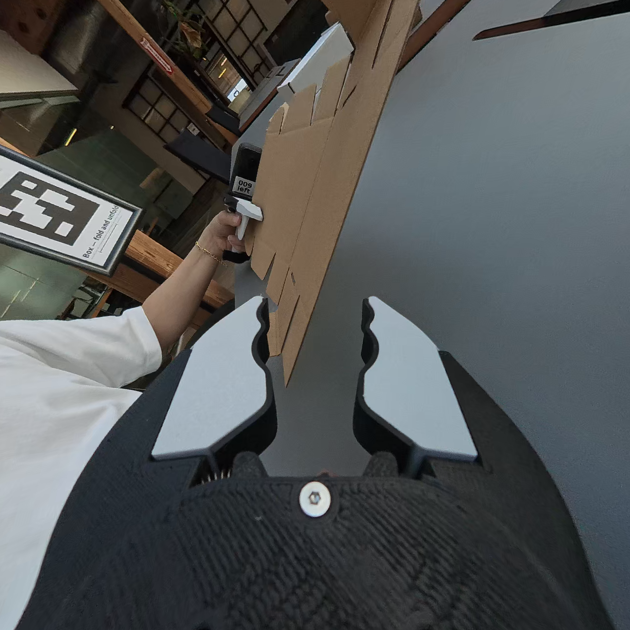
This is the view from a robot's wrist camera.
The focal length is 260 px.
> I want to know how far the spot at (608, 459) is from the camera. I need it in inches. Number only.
5.1
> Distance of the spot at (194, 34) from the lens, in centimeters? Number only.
398.6
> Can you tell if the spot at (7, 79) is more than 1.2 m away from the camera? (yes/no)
Yes.
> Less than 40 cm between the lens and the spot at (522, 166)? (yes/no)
Yes.
